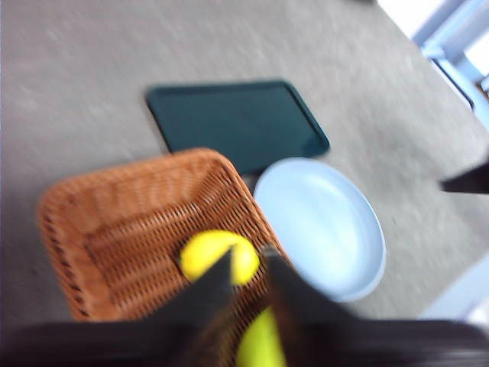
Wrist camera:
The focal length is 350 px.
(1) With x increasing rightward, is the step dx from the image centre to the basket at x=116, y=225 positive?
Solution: no
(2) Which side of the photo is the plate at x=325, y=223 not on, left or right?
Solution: left
